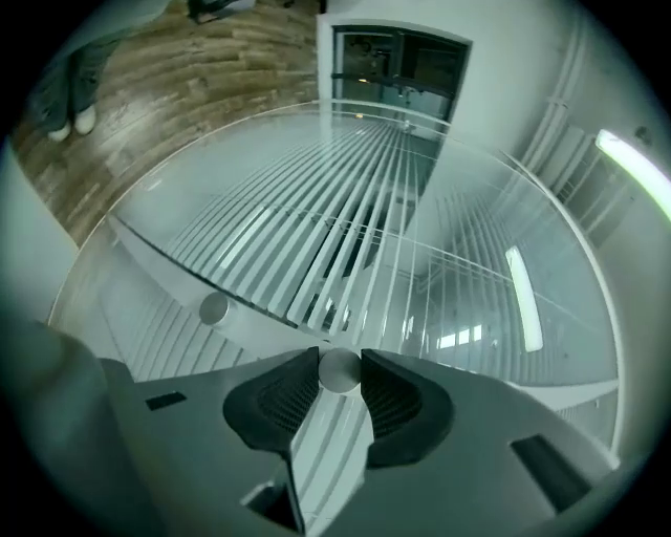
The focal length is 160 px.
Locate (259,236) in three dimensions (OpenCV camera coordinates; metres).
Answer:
(-0.114, -0.048, 0.214)

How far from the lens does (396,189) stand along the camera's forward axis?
0.293 metres

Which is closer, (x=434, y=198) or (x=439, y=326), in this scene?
(x=439, y=326)

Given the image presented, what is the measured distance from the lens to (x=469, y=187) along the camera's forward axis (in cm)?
33.1

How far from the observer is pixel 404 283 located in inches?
7.09

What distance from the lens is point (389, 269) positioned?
19.1cm

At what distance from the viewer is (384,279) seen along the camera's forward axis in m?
0.184

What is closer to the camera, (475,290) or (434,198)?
(475,290)

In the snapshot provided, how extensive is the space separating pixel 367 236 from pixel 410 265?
7.2 cm

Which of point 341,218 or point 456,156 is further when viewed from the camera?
point 456,156

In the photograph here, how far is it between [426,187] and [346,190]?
0.186 meters

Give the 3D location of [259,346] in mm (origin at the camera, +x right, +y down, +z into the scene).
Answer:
(-65, 65, 117)

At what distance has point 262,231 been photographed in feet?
0.721

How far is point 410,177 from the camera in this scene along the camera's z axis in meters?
0.325

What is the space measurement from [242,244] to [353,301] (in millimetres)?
172

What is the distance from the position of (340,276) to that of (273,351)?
10.6 cm

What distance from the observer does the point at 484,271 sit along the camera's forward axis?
7.60 inches

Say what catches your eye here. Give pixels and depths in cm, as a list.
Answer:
- round knob (338, 374): 10.3 cm
